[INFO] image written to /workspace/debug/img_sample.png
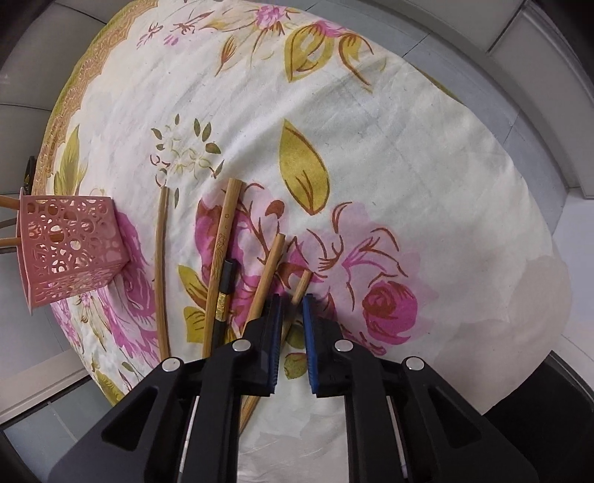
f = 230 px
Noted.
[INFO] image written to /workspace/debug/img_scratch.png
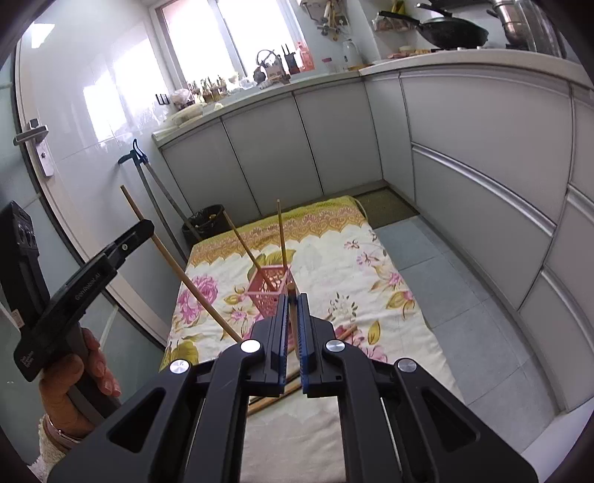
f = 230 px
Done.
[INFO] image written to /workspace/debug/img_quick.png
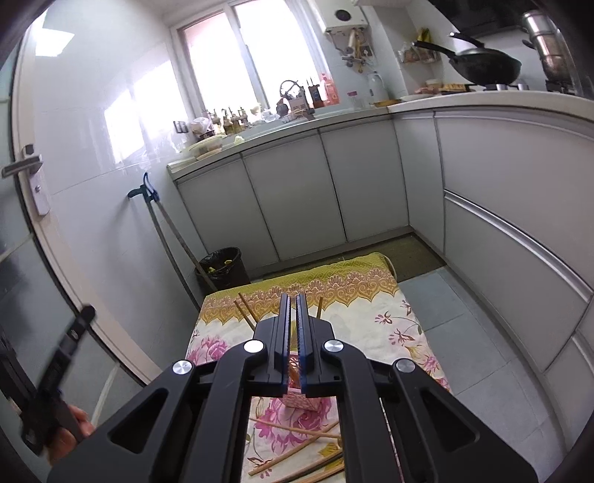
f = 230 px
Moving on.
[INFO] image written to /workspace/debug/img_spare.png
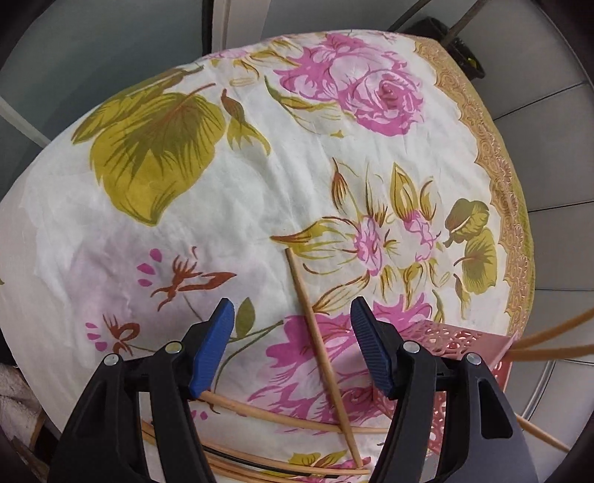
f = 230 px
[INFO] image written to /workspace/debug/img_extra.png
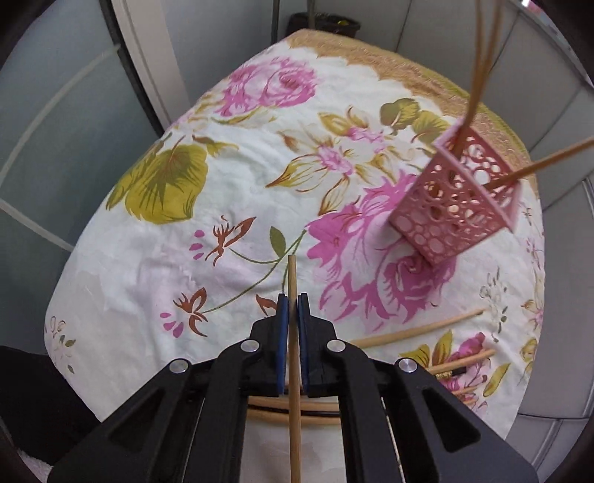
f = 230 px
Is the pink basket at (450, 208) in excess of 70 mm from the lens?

yes

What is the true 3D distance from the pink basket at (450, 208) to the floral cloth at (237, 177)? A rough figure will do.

Straight line: 183 mm.

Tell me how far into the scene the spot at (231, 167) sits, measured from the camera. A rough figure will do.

Somewhere near 212 mm.

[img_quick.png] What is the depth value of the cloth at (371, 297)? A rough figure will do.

551 mm from the camera.

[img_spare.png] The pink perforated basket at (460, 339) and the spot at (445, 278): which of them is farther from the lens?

The spot at (445, 278) lies farther out.

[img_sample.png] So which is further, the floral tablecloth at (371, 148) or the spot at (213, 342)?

The spot at (213, 342).

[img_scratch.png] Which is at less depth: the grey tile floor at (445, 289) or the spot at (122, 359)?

The closer one is the spot at (122, 359).

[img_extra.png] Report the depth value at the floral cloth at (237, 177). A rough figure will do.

Roughly 208 mm from the viewpoint.

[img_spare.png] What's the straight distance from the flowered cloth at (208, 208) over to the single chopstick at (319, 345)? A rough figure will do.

Approximately 121 mm.

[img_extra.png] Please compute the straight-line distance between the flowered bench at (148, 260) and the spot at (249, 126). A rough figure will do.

Best guess: 178 mm.

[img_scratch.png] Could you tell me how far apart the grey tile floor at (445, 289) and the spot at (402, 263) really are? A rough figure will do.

228 mm

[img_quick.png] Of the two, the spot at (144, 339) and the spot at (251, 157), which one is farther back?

Farther: the spot at (251, 157)

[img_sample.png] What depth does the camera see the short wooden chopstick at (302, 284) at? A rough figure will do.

Somewhere near 122 mm.

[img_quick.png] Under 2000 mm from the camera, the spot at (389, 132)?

yes

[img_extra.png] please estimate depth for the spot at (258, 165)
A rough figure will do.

It's 214 mm away.

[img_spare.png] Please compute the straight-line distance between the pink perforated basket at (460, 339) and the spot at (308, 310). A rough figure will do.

Roughly 118 mm.

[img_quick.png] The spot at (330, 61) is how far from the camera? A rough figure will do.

I'd estimate 1238 mm.

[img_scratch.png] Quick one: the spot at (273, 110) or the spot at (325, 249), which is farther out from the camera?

The spot at (273, 110) is further.

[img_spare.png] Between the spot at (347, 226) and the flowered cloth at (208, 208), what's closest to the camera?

The flowered cloth at (208, 208) is in front.

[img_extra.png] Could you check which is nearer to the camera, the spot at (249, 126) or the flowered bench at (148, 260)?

The flowered bench at (148, 260) is in front.

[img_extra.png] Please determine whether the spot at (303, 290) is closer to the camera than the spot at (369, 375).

no

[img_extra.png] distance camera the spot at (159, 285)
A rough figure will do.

About 167 mm.

